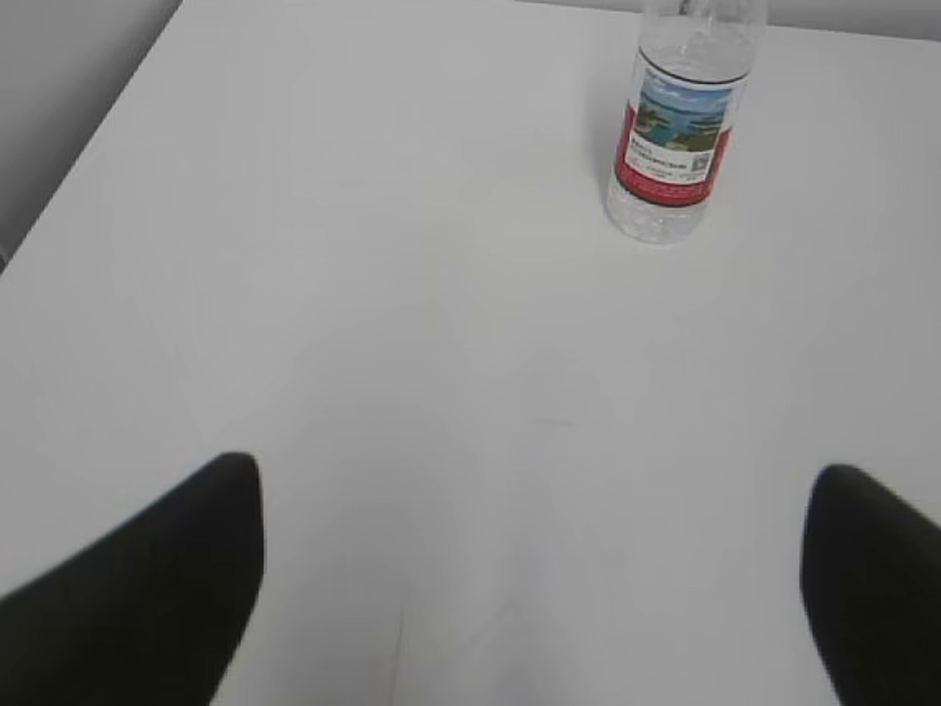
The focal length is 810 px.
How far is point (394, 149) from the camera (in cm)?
55.7
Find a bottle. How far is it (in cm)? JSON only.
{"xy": [679, 112], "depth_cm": 43.1}
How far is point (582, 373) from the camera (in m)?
0.437
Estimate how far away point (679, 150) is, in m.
0.448
